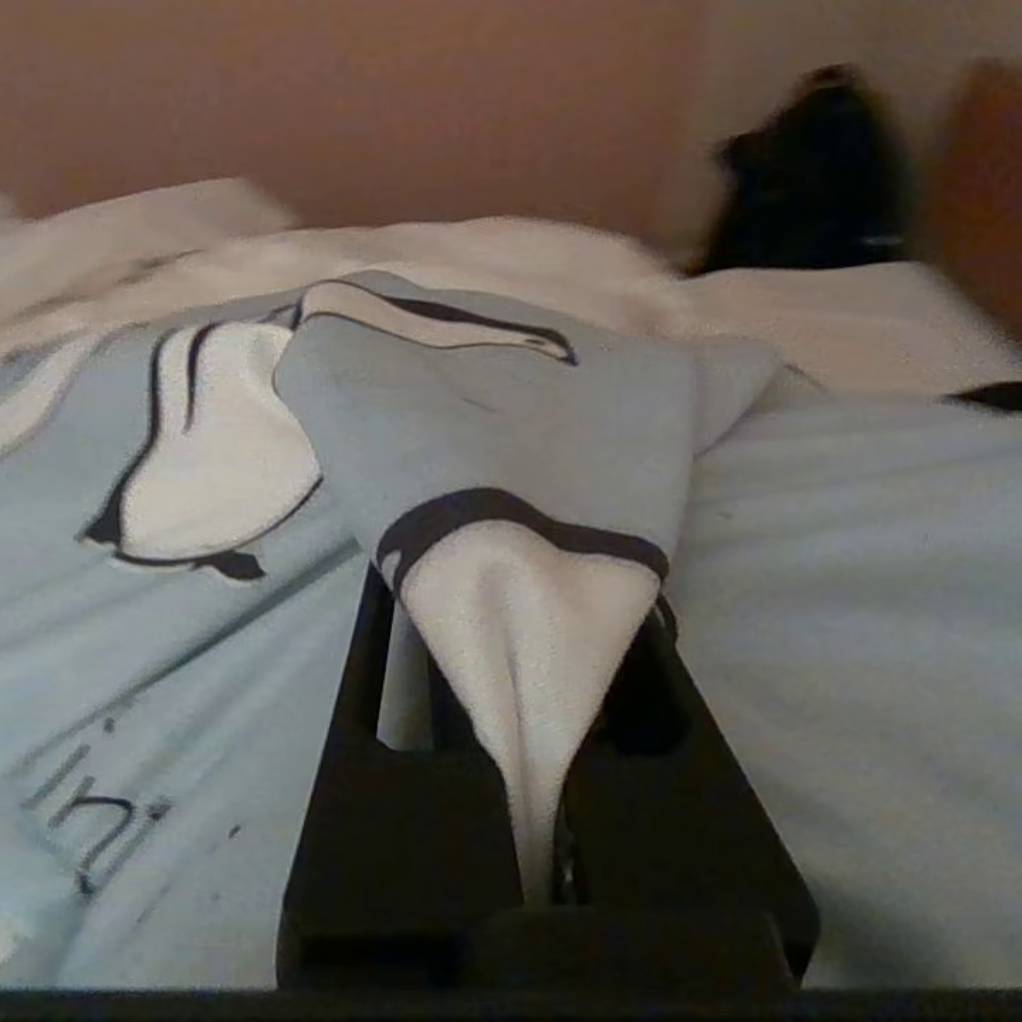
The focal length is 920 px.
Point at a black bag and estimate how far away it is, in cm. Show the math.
Pixel: (814, 203)
Edge pixels: (725, 170), (898, 164)
Size in the image = √((898 - 725)² + (170 - 164)²) = 173 px
Actual size ≈ 30.5 cm
Distance = focal length × actual size / size in the image = 920 × 30.5 / 173 = 162.2 cm
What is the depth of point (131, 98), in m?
2.130
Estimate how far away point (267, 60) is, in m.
2.050
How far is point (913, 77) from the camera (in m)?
1.591
